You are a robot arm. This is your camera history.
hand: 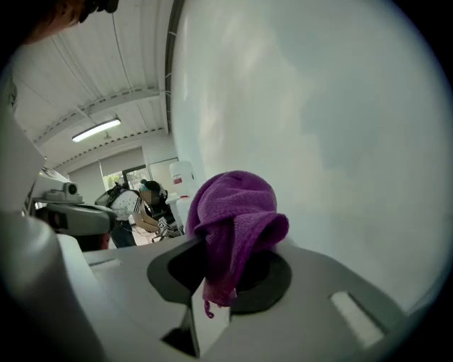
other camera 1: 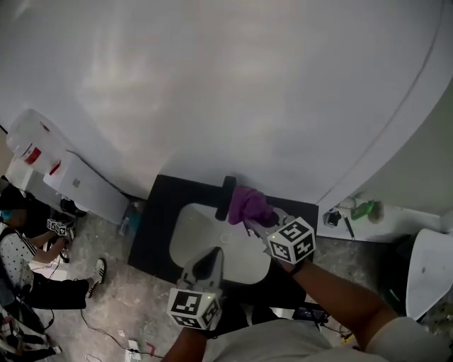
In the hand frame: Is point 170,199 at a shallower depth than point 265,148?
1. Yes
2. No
2
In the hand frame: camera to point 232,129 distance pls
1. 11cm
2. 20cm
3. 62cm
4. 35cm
4
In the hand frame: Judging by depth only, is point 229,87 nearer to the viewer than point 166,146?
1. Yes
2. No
1
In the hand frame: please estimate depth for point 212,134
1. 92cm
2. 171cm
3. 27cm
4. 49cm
4
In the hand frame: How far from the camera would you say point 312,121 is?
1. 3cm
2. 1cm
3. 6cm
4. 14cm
4
